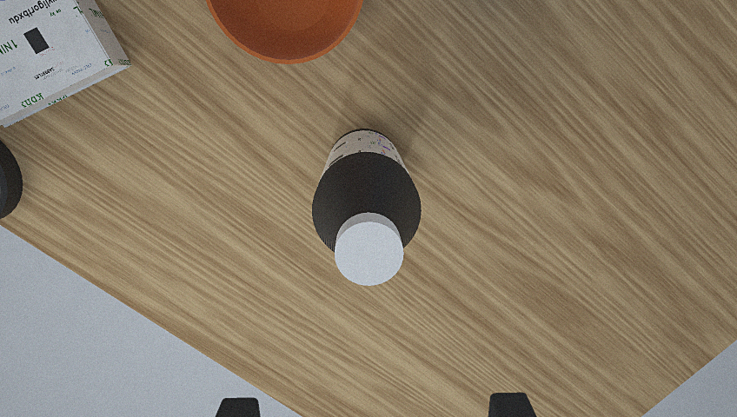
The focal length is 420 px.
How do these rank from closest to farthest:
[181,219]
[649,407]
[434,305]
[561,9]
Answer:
[561,9], [181,219], [434,305], [649,407]

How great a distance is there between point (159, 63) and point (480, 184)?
0.289 metres

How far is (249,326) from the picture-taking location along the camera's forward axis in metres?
0.419

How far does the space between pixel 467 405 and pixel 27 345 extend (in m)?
1.325

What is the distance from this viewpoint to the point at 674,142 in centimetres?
37.3

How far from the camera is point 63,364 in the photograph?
1.227 meters

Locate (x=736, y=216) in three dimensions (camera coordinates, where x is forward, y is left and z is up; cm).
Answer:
(39.5, -34.3, -0.8)

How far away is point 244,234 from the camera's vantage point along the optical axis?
390 millimetres

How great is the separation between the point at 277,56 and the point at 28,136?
9.15 inches

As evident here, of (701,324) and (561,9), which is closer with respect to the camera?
(561,9)

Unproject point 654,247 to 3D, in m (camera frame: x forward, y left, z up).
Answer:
(0.403, -0.272, -0.037)

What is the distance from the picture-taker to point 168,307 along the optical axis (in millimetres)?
410

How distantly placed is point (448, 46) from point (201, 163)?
0.232 m

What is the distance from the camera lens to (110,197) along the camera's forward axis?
0.377 m

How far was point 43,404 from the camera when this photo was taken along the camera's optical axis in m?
1.266

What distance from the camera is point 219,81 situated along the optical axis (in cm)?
34.9

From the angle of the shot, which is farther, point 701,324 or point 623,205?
point 701,324
